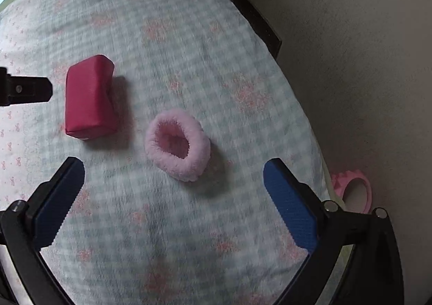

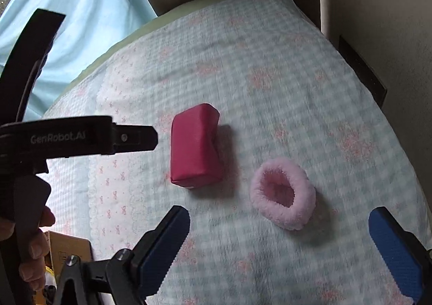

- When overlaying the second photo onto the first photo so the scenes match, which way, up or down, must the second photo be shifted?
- Up
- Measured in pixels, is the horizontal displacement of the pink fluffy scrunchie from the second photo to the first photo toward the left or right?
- Left
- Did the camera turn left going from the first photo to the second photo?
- Yes
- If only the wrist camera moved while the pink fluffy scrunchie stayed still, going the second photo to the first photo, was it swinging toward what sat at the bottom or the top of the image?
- The bottom
